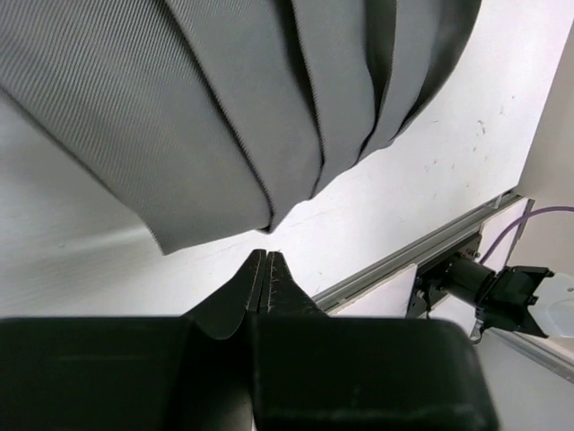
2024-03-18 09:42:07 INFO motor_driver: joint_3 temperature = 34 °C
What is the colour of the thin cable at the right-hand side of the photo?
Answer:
Purple
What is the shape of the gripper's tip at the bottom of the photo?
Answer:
The gripper's tip tapers to a narrow point.
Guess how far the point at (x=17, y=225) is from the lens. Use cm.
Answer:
about 17.2 cm
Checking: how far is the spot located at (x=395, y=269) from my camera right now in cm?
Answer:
about 45.4 cm
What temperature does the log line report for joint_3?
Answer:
The log line reports a temperature of 34 °C for joint_3.
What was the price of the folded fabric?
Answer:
The photo cannot show that.
